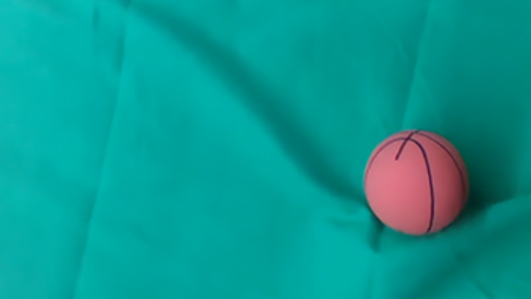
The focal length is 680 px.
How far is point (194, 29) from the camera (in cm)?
42.6
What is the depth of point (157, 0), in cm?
42.6
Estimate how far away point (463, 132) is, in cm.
42.6
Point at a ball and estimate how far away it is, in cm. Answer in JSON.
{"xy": [414, 181], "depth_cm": 37.5}
